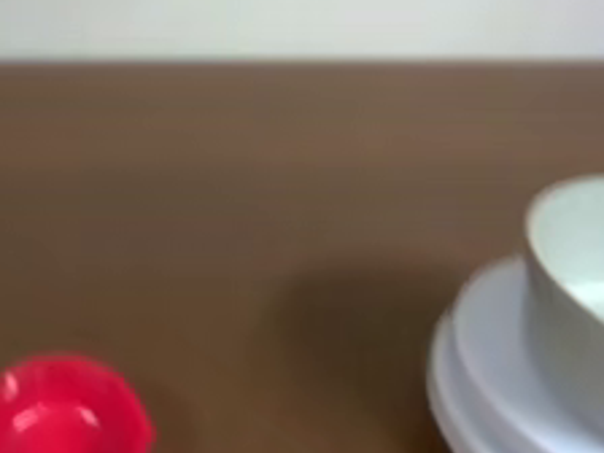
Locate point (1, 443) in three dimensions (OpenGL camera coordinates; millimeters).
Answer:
(-100, -74, -281)

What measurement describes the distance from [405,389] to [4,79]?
338 mm

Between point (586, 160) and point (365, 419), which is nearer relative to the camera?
point (365, 419)

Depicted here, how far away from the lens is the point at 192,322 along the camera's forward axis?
0.383 m

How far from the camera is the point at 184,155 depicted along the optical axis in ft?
1.661

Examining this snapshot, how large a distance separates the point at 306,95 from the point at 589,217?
0.274 metres

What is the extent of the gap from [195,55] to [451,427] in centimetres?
36.9

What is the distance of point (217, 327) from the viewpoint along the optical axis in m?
0.383

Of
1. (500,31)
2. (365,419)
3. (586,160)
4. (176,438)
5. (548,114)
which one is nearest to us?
(176,438)

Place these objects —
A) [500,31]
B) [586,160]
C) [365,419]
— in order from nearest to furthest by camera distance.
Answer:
[365,419]
[586,160]
[500,31]

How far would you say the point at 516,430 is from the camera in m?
0.315

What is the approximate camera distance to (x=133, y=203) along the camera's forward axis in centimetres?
45.5

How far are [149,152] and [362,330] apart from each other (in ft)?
0.575

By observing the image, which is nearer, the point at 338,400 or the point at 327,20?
the point at 338,400

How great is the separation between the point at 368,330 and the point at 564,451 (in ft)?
0.361

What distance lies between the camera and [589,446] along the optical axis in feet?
1.021

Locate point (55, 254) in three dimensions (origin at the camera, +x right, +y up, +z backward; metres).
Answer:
(-0.116, -0.014, -0.403)

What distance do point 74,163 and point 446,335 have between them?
0.228 metres

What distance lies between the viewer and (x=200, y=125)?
543mm

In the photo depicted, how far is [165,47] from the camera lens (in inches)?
24.13

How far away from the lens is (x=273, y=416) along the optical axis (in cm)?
34.5

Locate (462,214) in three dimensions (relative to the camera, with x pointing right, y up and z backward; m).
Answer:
(0.081, 0.007, -0.501)

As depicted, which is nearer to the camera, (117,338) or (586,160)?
(117,338)
